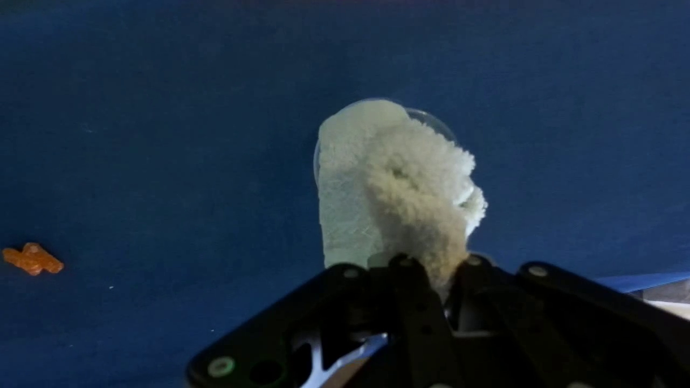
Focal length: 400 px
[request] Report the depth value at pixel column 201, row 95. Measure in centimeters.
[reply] Its depth is about 29.7 centimeters.
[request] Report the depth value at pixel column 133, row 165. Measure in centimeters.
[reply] Its depth is about 30.4 centimeters.
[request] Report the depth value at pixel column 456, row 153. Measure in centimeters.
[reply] Its depth is about 14.6 centimeters.
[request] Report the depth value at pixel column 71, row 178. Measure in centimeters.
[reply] Its depth is about 30.2 centimeters.
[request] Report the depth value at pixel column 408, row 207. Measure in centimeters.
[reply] Its depth is about 13.3 centimeters.
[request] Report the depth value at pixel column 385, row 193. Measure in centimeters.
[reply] Its depth is about 13.6 centimeters.
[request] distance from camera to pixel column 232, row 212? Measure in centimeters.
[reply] The camera is 31.9 centimeters from pixel column 232, row 212.
